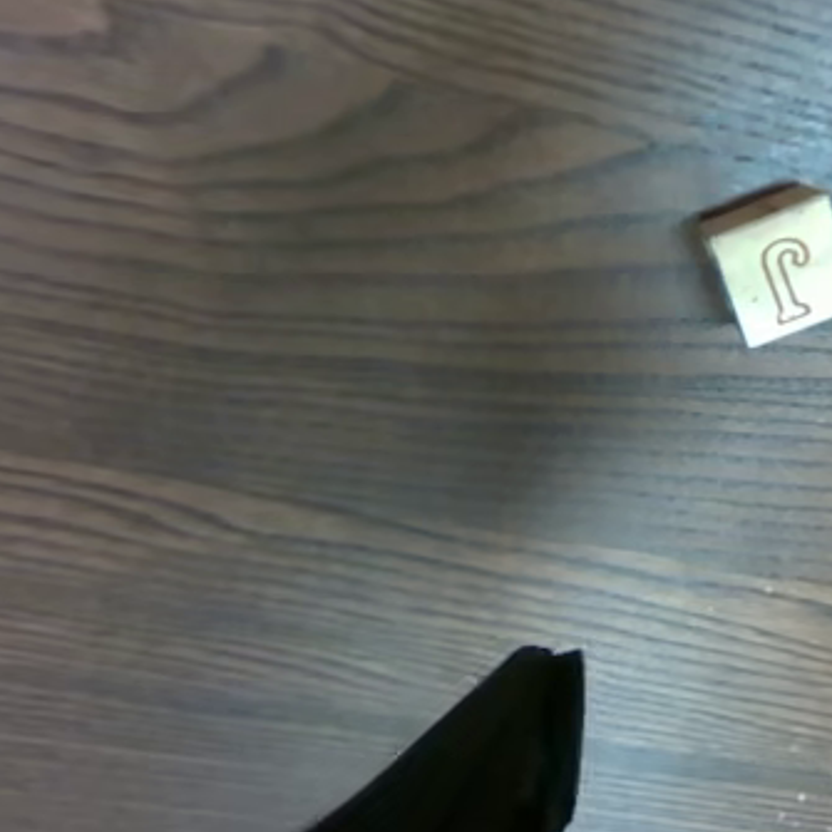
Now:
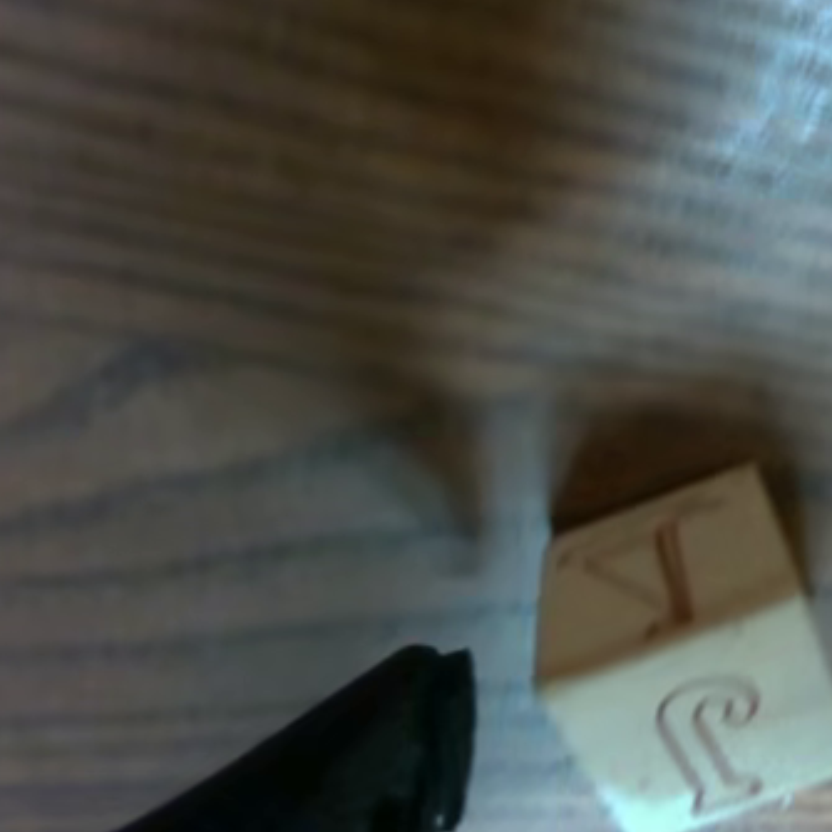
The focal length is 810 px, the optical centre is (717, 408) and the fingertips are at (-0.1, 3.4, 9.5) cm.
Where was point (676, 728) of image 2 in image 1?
[770, 266]
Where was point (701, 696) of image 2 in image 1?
[783, 248]
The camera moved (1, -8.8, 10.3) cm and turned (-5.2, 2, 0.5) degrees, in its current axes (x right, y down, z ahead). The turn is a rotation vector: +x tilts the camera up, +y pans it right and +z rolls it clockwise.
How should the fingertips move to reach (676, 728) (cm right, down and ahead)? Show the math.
In image 1: (770, 266)
Lens distortion: small
Corrected for the turn = (770, 266) rotated by (5.2, -2, -0.5) degrees = (741, 189)
Parallax in y = 189 - 728 = -539 px
Pixels from centre = 189 - 408 = -219 px
Depth = (focal length · move down - pixels from centre · move ahead) / parallax = (810 · (-8.8) - (-219) · 10.3) / (-539) = (-7128 - (-2255.7)) / (-539) = -4872.3 / (-539) = 9.0 cm
Right of the camera = (x - centre x) · depth / focal length = (676 - 717) · 9.0 / 810 = -0.5 cm
Down from the camera = (y - centre y) · depth / focal length = (728 - 408) · 9.0 / 810 = 3.6 cm
From the fingertips = (right, down, depth) - fingertips = (-0.5, 3.6, 9.0) - (-0.1, 3.4, 9.5) = (-0.4, 0.2, -0.5) cm
Would the fingertips close on that exact spot? yes
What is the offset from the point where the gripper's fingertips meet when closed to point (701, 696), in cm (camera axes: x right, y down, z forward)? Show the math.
In image 1: (783, 248)
Lens distortion: small
Corrected for the turn = (783, 248) rotated by (5.2, -2, -0.5) degrees = (754, 170)
Parallax in y = 170 - 696 = -526 px
Pixels from centre = 170 - 408 = -238 px
Depth = (focal length · move down - pixels from centre · move ahead) / parallax = (810 · (-8.8) - (-238) · 10.3) / (-526) = (-7128 - (-2451.4)) / (-526) = -4676.6 / (-526) = 8.9 cm
Right of the camera = (x - centre x) · depth / focal length = (701 - 717) · 8.9 / 810 = -0.2 cm
Down from the camera = (y - centre y) · depth / focal length = (696 - 408) · 8.9 / 810 = 3.2 cm
From the fingertips = (right, down, depth) - fingertips = (-0.2, 3.2, 8.9) - (-0.1, 3.4, 9.5) = (-0.1, -0.2, -0.6) cm
Would the fingertips close on that exact spot? yes
